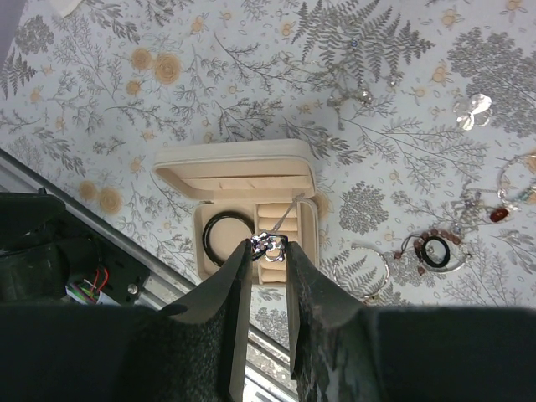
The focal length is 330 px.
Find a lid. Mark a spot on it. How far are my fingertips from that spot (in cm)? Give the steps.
Where the fingertips would meet: at (269, 245), depth ≈ 14.9 cm
Lid: at (272, 169), depth ≈ 32.7 cm
Forward = object depth - fingertip depth = 32.7 - 14.9 = 17.8 cm
Right of the fingertips ≈ 0.2 cm
Down from the fingertips ≈ -5.4 cm
Straight-line distance = √(forward² + right² + down²) = √(17.8² + 0.2² + (-5.4)²) = 18.6 cm
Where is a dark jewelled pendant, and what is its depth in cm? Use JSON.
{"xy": [499, 213], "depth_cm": 35.5}
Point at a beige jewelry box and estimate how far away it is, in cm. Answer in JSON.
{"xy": [231, 176], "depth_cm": 35.5}
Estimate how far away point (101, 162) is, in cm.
46.6
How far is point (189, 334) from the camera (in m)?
0.045
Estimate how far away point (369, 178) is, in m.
0.387
